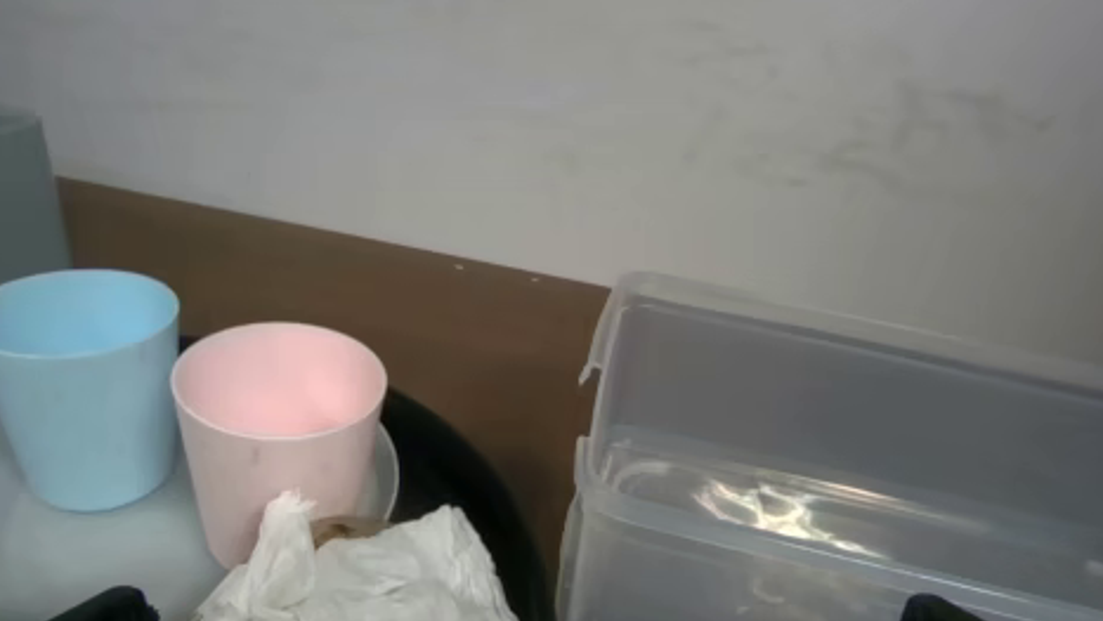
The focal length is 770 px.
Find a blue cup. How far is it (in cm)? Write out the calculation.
Pixel: (67, 331)
Edge pixels: (68, 272), (68, 508)
Span in pixels = 508 − 272 = 236 px
True span ≈ 10.3 cm
Depth = focal length × true span / span in pixels = 770 × 10.3 / 236 = 33.6 cm
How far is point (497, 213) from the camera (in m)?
0.620
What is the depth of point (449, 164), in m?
0.607
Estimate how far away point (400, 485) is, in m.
0.373
